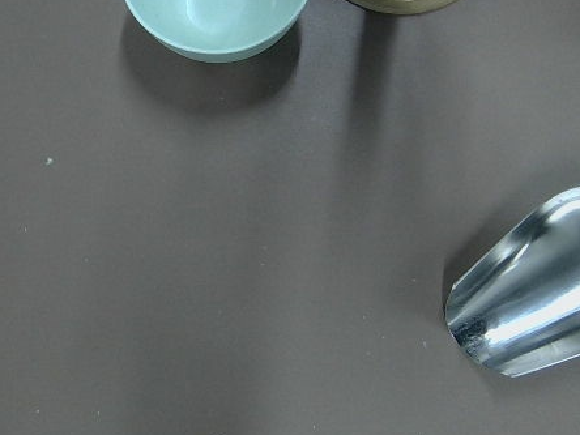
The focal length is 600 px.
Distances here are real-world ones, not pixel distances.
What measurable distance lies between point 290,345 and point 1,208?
0.752 ft

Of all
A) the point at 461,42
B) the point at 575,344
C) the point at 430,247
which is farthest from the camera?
the point at 461,42

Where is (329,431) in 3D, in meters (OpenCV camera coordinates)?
(0.026, 0.142, 0.407)

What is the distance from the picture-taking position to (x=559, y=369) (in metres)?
0.419

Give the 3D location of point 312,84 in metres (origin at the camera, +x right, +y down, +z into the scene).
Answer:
(0.017, -0.099, 0.449)

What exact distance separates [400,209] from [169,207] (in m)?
0.165

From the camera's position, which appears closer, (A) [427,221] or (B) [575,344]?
(B) [575,344]

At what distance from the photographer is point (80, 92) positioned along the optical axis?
44.3cm

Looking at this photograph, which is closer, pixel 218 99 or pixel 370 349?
pixel 370 349

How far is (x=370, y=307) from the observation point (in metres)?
0.422

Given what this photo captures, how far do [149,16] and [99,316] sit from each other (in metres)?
0.213

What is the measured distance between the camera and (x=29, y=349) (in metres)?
0.410

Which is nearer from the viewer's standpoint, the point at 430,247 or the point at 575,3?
the point at 430,247

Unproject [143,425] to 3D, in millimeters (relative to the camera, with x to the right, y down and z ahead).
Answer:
(-99, 140, 404)

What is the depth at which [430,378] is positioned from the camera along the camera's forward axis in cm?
41.5

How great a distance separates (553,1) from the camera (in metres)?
0.466

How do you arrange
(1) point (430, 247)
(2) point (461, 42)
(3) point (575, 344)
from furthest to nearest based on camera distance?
(2) point (461, 42)
(1) point (430, 247)
(3) point (575, 344)

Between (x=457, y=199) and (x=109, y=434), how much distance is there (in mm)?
290

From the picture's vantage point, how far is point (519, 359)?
1.310 feet

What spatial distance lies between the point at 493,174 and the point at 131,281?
0.268 m

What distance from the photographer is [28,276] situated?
1.372ft

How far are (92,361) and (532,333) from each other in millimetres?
292

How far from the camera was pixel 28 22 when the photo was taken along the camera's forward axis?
451 millimetres
